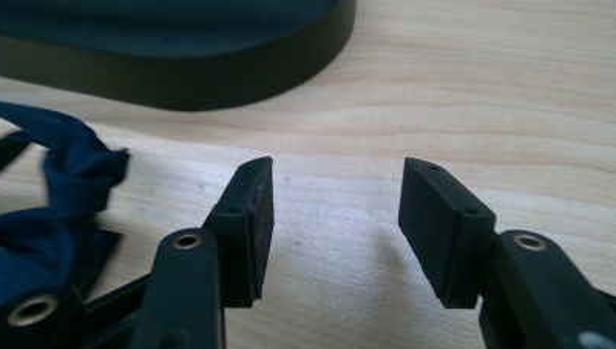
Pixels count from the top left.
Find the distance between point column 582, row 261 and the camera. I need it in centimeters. about 11 centimeters
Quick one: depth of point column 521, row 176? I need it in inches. about 5 inches
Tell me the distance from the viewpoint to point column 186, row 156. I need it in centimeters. about 14 centimeters
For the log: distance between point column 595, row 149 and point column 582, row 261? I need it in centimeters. about 5 centimeters
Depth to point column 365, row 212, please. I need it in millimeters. about 122 millimeters
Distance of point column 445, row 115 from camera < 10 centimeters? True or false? false
